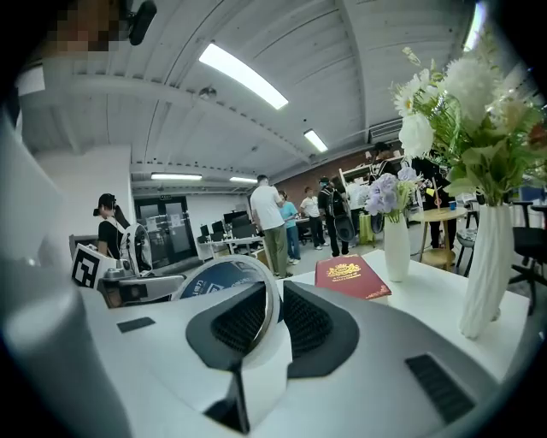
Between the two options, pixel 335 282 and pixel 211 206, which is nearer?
pixel 335 282

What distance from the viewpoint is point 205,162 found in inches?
121.16

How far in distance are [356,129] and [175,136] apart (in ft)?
14.13

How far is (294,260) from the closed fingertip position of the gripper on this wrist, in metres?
2.63

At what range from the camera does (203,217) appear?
181.27 inches

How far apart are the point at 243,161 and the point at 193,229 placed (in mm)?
3047

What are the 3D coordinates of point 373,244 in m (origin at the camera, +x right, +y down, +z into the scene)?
(2.010, 0.530, 2.254)

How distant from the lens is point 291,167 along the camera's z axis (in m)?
4.78

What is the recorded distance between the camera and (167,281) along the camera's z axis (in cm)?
14.4

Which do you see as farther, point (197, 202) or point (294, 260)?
point (197, 202)

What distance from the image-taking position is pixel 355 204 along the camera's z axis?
2.93 m

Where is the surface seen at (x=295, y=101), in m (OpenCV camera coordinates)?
(0.350, -2.022, 1.768)

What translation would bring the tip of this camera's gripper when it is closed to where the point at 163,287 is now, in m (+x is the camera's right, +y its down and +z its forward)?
(-0.151, 0.045, 0.029)

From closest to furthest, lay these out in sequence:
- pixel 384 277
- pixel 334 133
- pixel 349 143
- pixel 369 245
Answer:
pixel 384 277
pixel 369 245
pixel 334 133
pixel 349 143

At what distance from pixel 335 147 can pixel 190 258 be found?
6401 mm

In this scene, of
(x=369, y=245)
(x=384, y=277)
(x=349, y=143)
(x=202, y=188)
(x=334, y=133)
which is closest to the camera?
(x=384, y=277)

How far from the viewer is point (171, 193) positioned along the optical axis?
11.621 ft

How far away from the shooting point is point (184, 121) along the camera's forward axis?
1555 millimetres

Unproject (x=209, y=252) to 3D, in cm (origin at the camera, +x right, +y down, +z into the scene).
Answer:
(-251.4, 132.7, 459.4)

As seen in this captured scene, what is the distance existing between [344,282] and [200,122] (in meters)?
2.73

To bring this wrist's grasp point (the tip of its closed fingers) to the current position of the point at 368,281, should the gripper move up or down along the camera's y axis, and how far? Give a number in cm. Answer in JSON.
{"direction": "down", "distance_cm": 10.8}

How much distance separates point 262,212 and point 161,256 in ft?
13.75

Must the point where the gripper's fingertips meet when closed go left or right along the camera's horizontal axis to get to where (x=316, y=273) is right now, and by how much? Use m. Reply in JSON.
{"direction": "right", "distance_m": 0.150}

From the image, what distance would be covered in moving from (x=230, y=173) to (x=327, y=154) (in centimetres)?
334.8

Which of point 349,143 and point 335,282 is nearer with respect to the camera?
point 335,282

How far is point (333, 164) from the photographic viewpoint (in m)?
3.98

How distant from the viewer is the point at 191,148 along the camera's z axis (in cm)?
229.9
